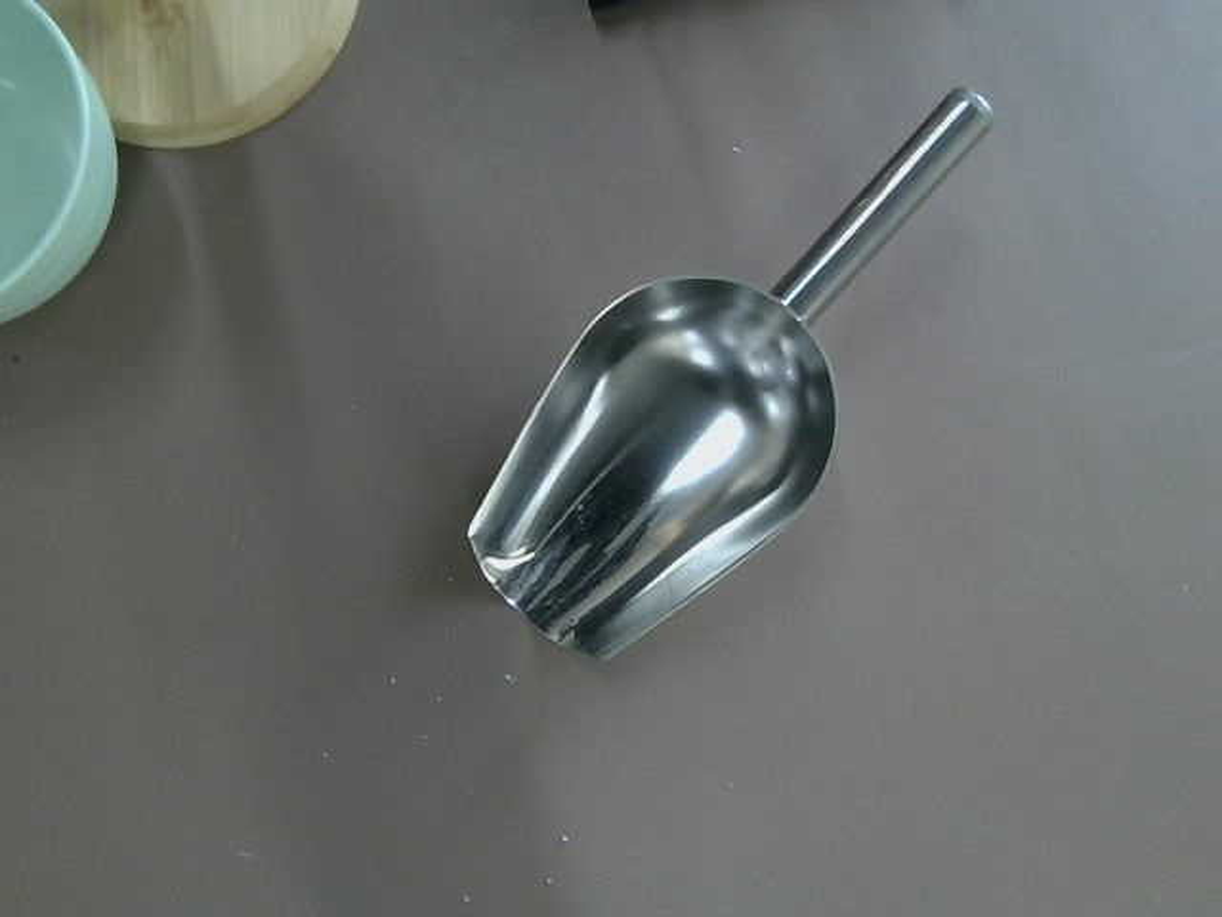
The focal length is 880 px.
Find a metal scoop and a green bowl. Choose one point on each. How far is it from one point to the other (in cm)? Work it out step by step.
Metal scoop: at (659, 467), depth ~ 31.4 cm
Green bowl: at (39, 172), depth ~ 35.1 cm
Difference across the image ~ 27.2 cm
Depth difference = 35.1 - 31.4 = 3.7 cm
Total distance = sqrt(difference across the image**2 + depth difference**2) = sqrt(27.2**2 + 3.7**2) = 27.5 cm
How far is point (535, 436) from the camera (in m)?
0.31
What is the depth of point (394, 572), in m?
0.34
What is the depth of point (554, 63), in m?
0.36
